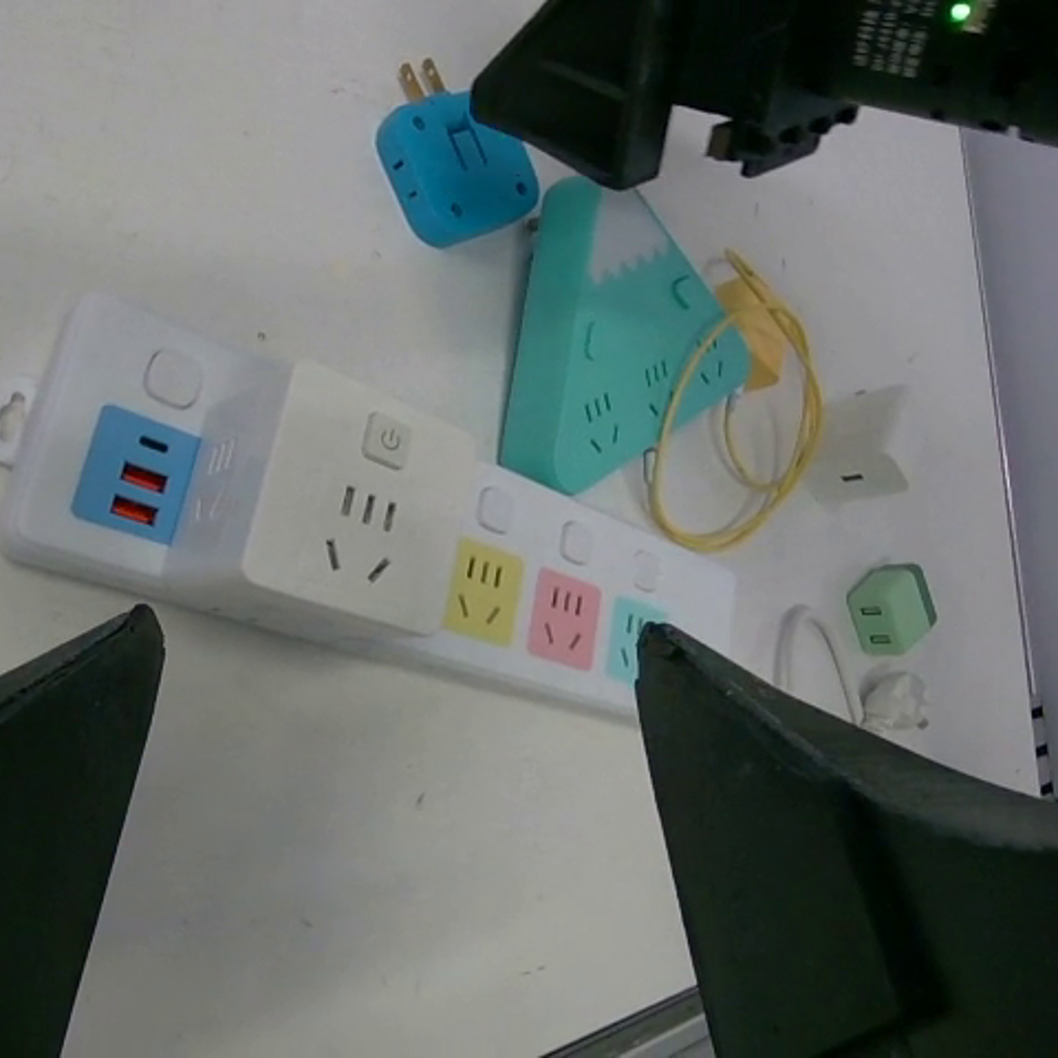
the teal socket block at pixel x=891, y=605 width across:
49 mm
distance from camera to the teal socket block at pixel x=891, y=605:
486 mm
